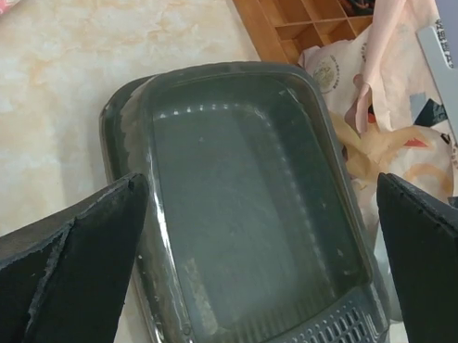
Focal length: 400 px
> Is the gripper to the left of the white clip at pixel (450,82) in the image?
Yes
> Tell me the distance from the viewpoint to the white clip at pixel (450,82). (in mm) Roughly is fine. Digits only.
442
